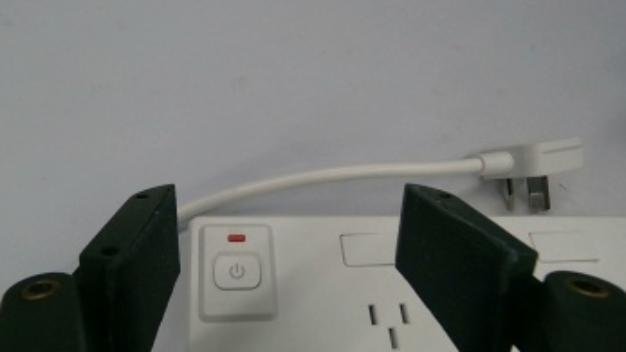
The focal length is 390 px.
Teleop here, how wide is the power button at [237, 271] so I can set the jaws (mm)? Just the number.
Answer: 18
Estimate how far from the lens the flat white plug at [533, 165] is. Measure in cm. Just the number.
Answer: 18.4
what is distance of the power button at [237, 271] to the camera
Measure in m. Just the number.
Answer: 0.148
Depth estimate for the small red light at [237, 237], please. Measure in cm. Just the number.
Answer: 15.3
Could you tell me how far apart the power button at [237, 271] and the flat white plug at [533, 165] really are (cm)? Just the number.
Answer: 14.9
